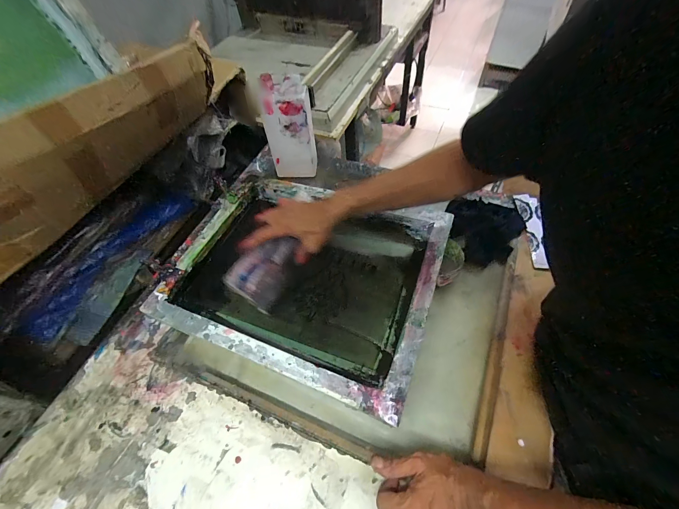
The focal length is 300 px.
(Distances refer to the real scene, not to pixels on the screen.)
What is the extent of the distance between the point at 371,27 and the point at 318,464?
1.280 m

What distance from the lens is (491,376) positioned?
476 millimetres

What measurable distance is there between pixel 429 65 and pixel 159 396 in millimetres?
2698

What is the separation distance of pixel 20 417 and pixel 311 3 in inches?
51.00

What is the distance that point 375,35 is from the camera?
43.22 inches

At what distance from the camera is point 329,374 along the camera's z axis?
0.414 metres

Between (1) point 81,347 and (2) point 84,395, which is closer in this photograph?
(2) point 84,395

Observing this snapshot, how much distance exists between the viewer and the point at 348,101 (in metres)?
0.946

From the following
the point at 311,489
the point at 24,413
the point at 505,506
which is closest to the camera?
the point at 505,506

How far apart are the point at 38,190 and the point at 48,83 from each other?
23.5 centimetres

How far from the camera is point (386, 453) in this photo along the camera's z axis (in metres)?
0.432

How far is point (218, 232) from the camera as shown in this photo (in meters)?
0.602

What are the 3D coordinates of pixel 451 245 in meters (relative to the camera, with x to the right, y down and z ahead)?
(0.207, -0.016, 0.563)

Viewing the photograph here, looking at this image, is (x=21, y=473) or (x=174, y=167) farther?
(x=174, y=167)

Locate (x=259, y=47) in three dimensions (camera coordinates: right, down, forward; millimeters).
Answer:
(-294, -754, 1110)

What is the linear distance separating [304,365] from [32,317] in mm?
642

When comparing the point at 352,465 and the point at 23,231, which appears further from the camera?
the point at 23,231

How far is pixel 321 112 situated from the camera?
2.898 ft

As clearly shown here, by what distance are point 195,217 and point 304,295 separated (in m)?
0.545

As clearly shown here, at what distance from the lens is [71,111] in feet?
1.390

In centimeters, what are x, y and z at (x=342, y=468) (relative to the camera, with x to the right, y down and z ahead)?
(0.3, 29.3, 41.5)

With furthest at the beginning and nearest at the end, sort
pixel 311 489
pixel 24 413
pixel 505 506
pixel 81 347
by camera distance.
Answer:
pixel 81 347, pixel 24 413, pixel 311 489, pixel 505 506

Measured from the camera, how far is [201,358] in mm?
525
